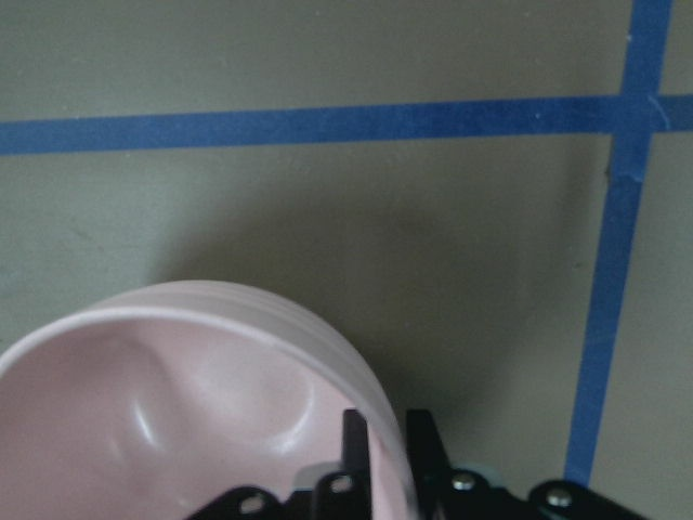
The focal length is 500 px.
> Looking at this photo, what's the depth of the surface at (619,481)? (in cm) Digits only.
18.3
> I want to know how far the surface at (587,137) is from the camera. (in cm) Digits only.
13.8
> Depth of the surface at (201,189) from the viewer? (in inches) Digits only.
6.0
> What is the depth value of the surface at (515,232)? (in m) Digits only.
0.150
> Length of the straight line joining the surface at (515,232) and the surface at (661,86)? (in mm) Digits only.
53
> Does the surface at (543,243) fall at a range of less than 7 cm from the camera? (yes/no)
no
